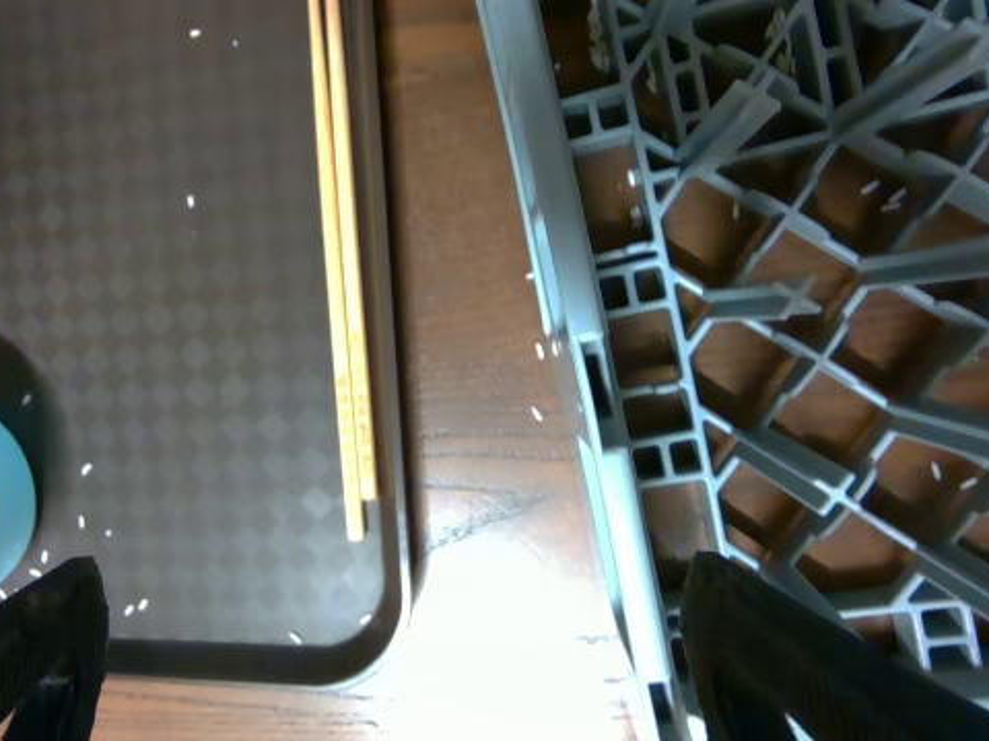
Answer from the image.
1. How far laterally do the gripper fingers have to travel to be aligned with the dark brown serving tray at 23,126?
182 millimeters left
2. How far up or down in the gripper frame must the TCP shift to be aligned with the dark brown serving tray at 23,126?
44 millimeters up
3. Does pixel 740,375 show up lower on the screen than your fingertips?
no
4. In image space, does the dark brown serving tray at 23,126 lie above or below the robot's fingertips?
above
